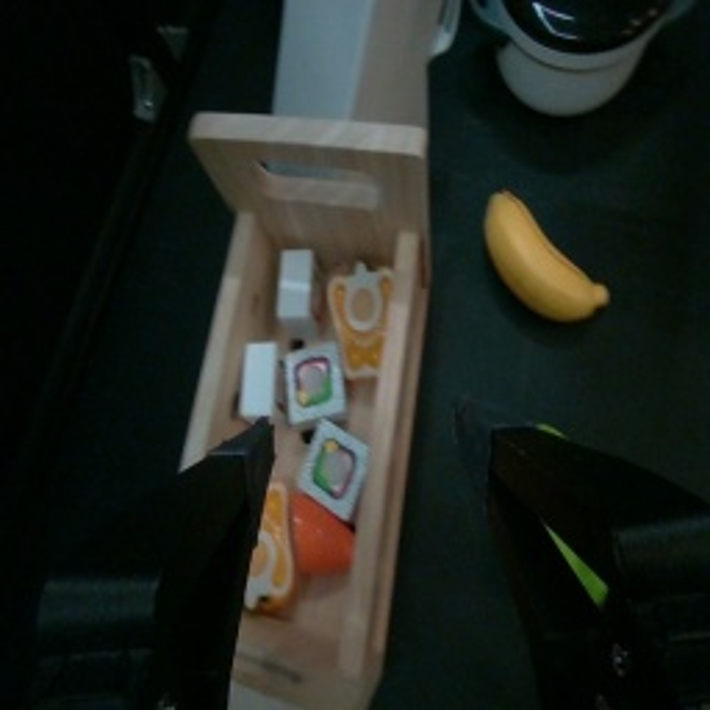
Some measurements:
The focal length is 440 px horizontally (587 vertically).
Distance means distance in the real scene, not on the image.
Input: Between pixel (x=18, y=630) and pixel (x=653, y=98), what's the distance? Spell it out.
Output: Fifty-one centimetres
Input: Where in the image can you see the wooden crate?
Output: (x=312, y=361)
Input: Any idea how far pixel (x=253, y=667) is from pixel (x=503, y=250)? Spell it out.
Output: Twenty-two centimetres
